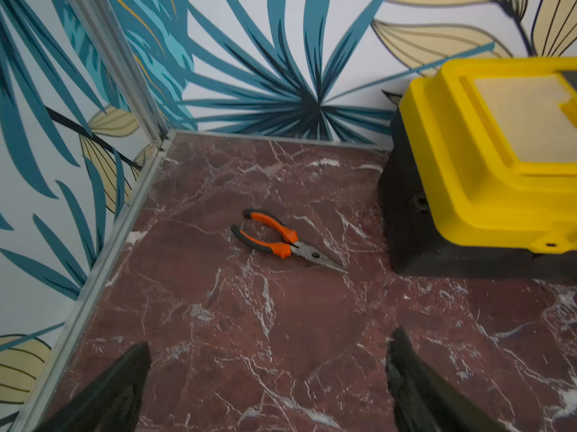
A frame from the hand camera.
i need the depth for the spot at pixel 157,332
28.4 cm.
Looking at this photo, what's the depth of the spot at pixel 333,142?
44.4 cm.
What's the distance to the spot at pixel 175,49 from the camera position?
36.0 cm.
